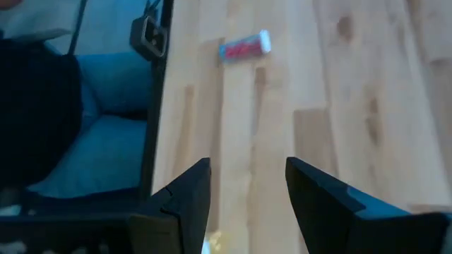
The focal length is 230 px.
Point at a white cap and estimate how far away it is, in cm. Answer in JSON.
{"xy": [265, 43], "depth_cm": 29.0}
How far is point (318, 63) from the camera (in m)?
0.273
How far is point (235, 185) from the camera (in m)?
0.265
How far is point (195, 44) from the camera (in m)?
0.340
